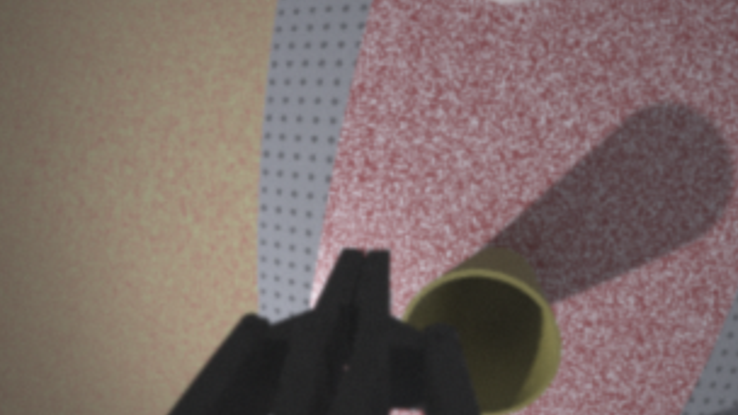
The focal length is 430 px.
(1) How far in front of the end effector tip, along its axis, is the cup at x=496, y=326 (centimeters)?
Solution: Approximately 12.8 cm.
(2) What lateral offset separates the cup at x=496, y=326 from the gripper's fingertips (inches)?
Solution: Right: 2.8 in.
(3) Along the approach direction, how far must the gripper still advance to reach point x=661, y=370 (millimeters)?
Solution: Approximately 98 mm.
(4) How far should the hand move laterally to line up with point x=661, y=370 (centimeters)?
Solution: Right: 20.6 cm.
